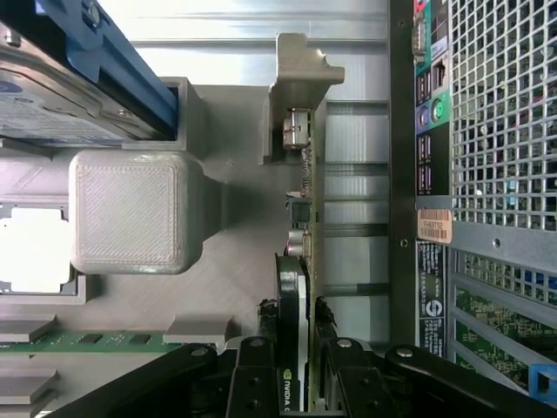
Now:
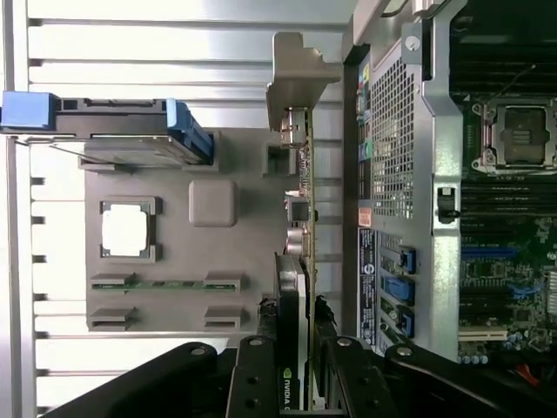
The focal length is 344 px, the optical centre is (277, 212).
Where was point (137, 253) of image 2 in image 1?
[55, 289]
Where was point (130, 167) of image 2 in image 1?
[41, 146]
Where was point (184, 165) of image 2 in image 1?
[126, 141]
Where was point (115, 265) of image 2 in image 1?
[20, 307]
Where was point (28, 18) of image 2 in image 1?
out of view
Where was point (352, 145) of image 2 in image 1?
[407, 108]
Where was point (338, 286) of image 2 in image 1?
[381, 333]
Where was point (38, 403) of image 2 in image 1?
out of view
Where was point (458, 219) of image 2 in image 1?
out of view
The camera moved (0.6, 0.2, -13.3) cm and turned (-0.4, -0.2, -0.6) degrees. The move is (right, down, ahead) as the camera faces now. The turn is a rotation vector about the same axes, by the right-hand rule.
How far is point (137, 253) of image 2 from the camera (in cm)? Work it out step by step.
In image 1: (55, 289)
Lens distortion: small
Corrected for the turn = (55, 289) rotated by (0.4, 0.2, 0.6) degrees = (56, 284)
Shift in x = 56 − 137 = -81 px
Pixels from centre = 56 − 277 = -221 px
Depth = (focal length × move right − pixels from centre × move ahead) ÷ shift = (344 × 0.6 − (-221) × (-13.3)) ÷ (-81) = (206.4 − 2939.3) ÷ (-81) = -2732.9 ÷ (-81) = 33.7 cm
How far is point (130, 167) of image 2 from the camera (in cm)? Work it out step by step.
In image 1: (41, 146)
Lens distortion: small
Corrected for the turn = (41, 146) rotated by (0.4, 0.2, 0.6) degrees = (43, 141)
Shift in x = 43 − 130 = -87 px
Pixels from centre = 43 − 277 = -234 px
Depth = (focal length × move right − pixels from centre × move ahead) ÷ shift = (344 × 0.6 − (-234) × (-13.3)) ÷ (-87) = (206.4 − 3112.2) ÷ (-87) = -2905.8 ÷ (-87) = 33.4 cm
